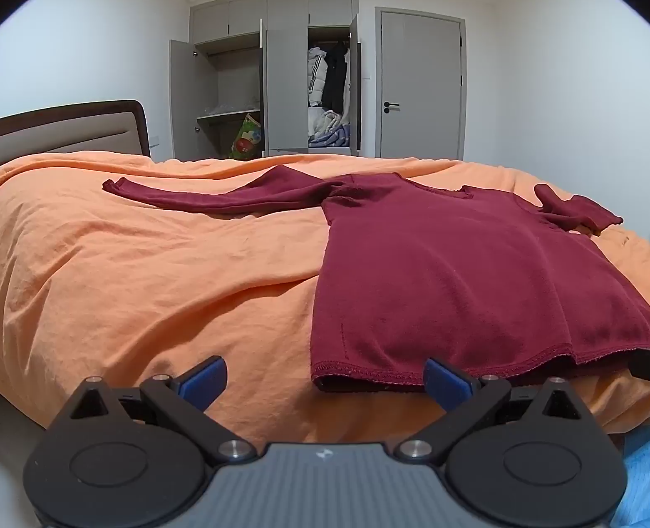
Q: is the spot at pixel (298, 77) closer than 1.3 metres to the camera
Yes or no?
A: No.
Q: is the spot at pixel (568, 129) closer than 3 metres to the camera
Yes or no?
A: Yes.
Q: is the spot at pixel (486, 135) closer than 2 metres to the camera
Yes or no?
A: No.
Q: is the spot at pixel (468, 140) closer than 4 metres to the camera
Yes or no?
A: Yes.
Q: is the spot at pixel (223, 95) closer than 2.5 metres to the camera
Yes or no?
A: No.
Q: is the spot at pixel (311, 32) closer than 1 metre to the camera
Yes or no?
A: No.
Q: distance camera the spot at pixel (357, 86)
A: Estimated at 2.49 metres.
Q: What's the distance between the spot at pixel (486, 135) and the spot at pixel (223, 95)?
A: roughly 3.01 metres
